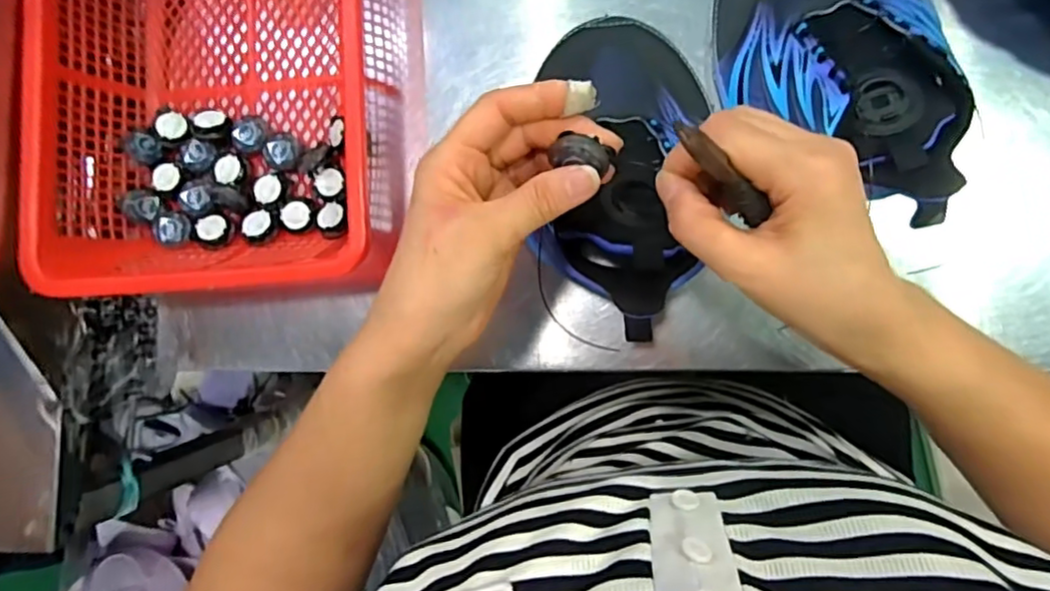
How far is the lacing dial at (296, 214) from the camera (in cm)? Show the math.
Edge pixels: (278, 216), (313, 216)
True size ≈ 2.5 cm
Size in the image = 313 - 278 = 35 px
Focal length ≈ 620 px
Distance from the camera = focal length * true size / size in the image = 620 * 2.5 / 35 = 44.3 cm
